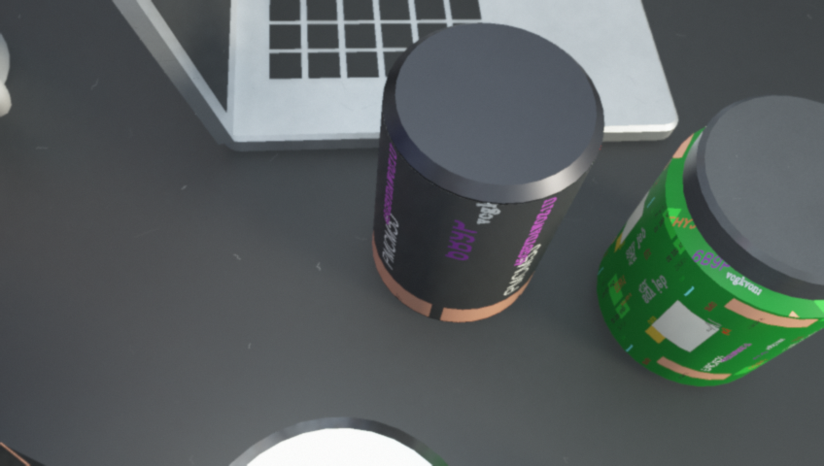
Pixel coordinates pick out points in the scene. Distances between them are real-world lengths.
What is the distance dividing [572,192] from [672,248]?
1.71 inches

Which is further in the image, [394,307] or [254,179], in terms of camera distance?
[254,179]

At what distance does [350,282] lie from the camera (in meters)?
0.320

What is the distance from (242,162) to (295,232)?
0.046 metres

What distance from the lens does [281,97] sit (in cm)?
35.0

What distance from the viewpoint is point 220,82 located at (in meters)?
0.330

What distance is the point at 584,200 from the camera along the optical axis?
0.350 meters

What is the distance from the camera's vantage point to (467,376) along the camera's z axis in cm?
30.4

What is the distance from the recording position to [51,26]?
1.227 ft

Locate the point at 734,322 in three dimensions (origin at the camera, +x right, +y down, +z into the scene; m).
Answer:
(0.111, 0.031, 0.248)

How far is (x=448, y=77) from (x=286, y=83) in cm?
13.9

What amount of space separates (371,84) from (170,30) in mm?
105

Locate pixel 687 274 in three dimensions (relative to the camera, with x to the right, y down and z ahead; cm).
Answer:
(9.4, 1.4, 24.8)

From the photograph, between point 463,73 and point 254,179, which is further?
point 254,179

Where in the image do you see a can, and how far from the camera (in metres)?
[478, 165], 0.222 metres

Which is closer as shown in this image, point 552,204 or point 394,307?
point 552,204

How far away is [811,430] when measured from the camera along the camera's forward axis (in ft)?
1.001

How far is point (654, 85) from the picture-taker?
0.372 meters
